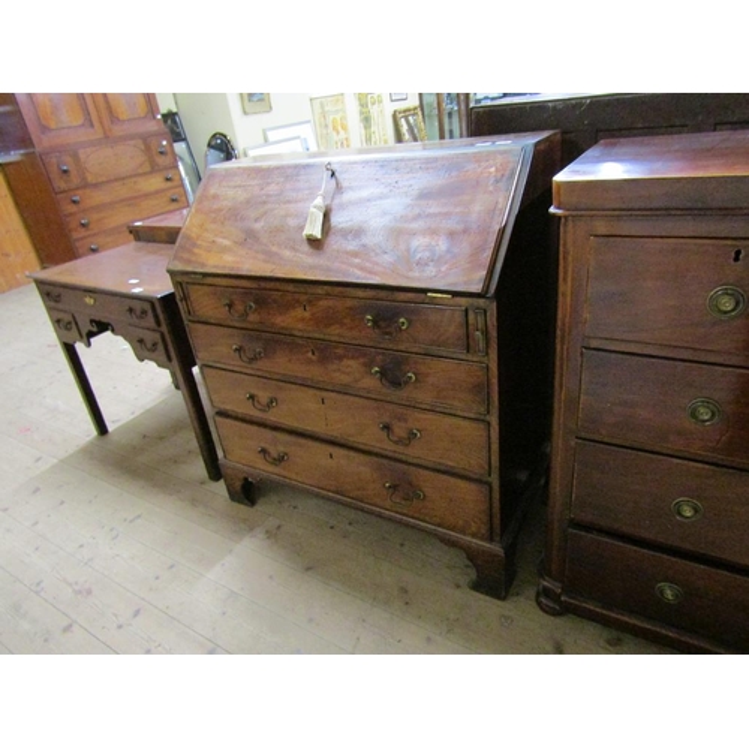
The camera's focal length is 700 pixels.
Along the viewing direction, how far away is the wooden side table? Measure in centimetres. Answer: 240 cm
How far is the chest drawer front near (346, 366) from where the picture was taken? Measure in centimetres. Answer: 190 cm
The chest drawer front near (346, 366) length? Measure in centimetres. Answer: 81 cm
